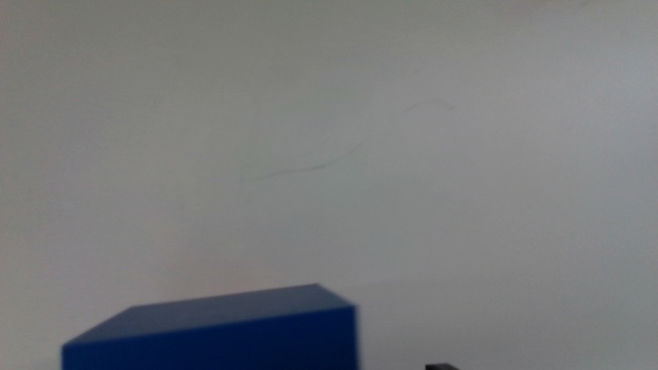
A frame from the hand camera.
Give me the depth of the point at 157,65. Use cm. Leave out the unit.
21.0
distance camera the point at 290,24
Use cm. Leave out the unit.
20.9
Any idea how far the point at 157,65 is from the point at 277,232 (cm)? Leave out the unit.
9.3
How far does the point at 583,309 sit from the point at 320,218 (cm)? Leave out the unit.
12.9
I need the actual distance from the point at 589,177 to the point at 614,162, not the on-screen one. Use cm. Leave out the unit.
1.3
